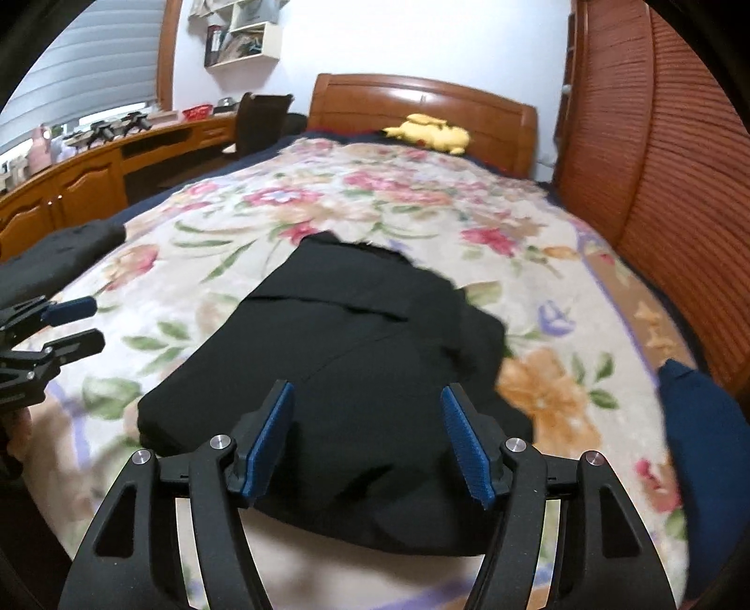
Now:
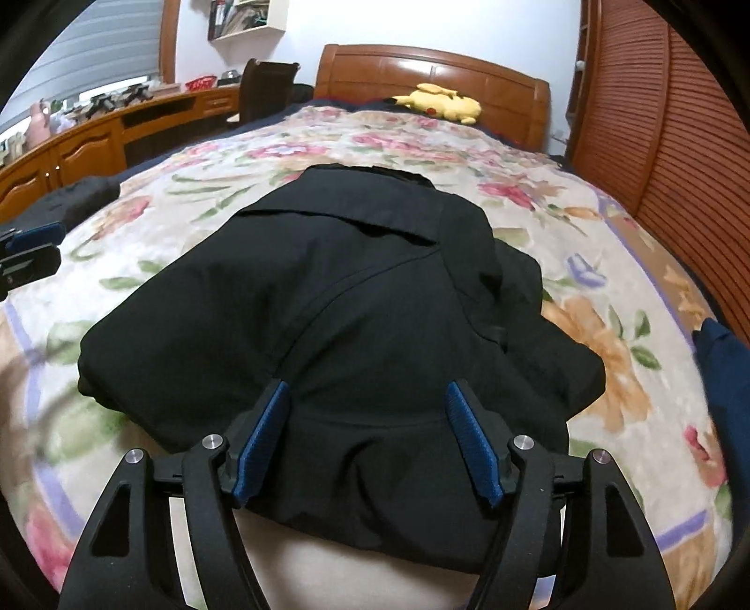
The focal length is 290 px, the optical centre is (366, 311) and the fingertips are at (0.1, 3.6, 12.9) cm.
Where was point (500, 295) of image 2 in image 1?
[458, 362]
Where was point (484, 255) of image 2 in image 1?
[448, 328]
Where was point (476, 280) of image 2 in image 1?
[439, 352]
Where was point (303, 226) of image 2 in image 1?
[301, 310]
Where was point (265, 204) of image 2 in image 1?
[269, 289]
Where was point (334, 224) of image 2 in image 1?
[326, 307]
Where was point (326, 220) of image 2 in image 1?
[319, 304]
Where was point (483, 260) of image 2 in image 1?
[447, 333]
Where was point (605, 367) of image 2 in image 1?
[555, 416]
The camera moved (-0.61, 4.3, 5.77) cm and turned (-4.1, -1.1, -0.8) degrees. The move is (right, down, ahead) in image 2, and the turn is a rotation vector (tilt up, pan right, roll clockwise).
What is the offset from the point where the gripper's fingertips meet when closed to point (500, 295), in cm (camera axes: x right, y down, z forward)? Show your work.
In image 1: (458, 362)
Lens distortion: too large to triangulate
Estimated depth ≈ 15.8 cm
Right of the camera ≈ 7.9 cm
Down from the camera ≈ -0.9 cm
From the fingertips = (right, down, depth) - fingertips = (7.9, -0.9, 15.8) - (0.1, 3.6, 12.9) = (7.8, -4.5, 2.9) cm
If I closed now, would that point be between the fingertips? no
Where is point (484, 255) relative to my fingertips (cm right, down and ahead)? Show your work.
In image 1: (448, 328)
Lens distortion: too large to triangulate
Estimated depth ≈ 16.8 cm
Right of the camera ≈ 7.4 cm
Down from the camera ≈ -3.5 cm
From the fingertips = (right, down, depth) - fingertips = (7.4, -3.5, 16.8) - (0.1, 3.6, 12.9) = (7.3, -7.1, 3.9) cm
If I closed now, would that point be between the fingertips? no
